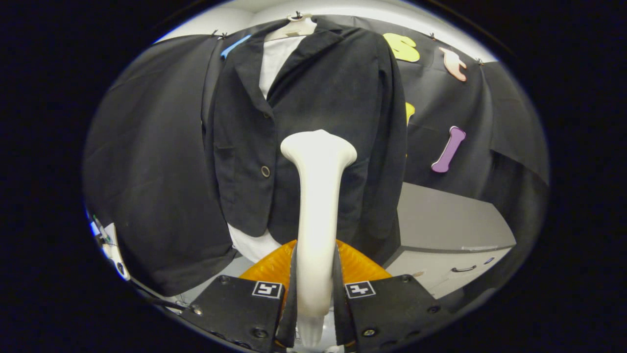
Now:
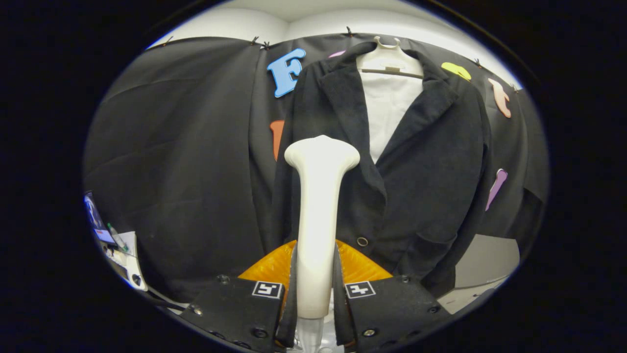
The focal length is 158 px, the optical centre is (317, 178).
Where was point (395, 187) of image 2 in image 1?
[281, 115]
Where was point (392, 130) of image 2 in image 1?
[278, 73]
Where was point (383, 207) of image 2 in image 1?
[273, 134]
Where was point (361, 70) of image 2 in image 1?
[267, 41]
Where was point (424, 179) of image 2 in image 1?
[307, 103]
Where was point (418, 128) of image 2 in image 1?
[295, 63]
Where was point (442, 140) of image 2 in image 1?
[323, 69]
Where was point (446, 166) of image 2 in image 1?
[330, 89]
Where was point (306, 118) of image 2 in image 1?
[223, 82]
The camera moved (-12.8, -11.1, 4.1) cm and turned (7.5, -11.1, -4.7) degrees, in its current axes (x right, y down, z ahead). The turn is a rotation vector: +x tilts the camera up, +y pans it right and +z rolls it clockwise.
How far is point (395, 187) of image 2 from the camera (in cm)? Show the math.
Match in image 1: (281, 115)
Lens distortion: too large to triangulate
Depth ≈ 23.2 cm
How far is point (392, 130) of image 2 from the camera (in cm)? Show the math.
Match in image 1: (278, 73)
Lens distortion: too large to triangulate
Depth ≈ 22.2 cm
